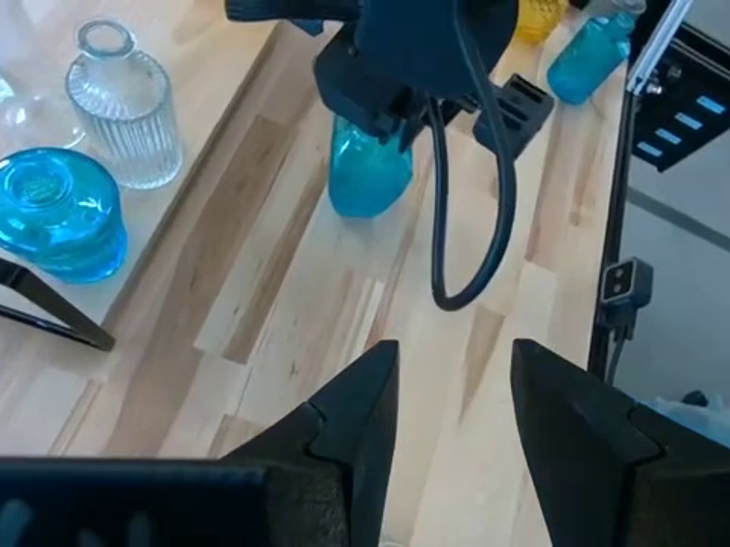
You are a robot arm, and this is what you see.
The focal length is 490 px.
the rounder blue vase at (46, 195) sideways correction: left 21.5 centimeters
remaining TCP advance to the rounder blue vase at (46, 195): 17.0 centimeters
